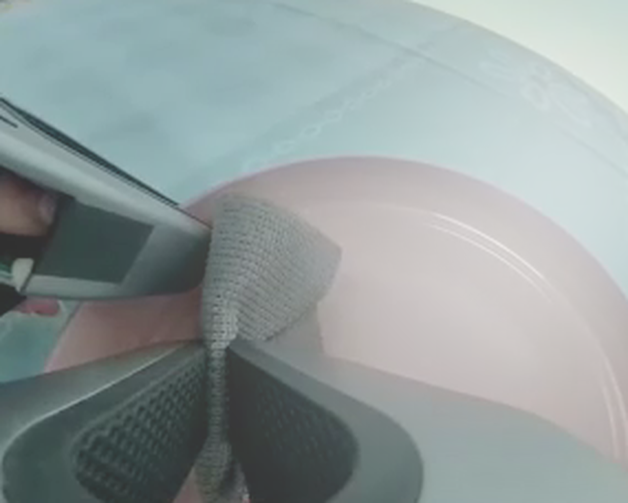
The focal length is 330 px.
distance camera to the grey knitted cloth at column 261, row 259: 117 mm.
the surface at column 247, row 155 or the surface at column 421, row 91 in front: The surface at column 247, row 155.
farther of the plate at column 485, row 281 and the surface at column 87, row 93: The surface at column 87, row 93.
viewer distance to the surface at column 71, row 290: 78 mm.
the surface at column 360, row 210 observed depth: 169 mm.
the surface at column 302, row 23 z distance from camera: 338 mm.
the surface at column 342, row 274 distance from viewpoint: 159 mm.
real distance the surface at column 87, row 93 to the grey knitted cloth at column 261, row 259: 223 mm.
